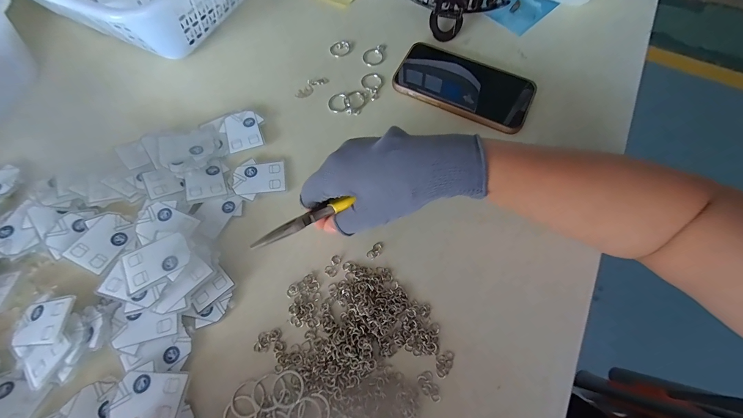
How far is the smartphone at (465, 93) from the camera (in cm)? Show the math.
Opposite edges: (402, 62), (528, 111)
Physical size across the line of sight ≈ 15.1 cm
Size in the image = √((528 − 402)² + (111 − 62)²) = 135 px
Focal length ≈ 320 px
Distance from the camera = focal length × physical size / size in the image = 320 × 15.1 / 135 = 35.8 cm
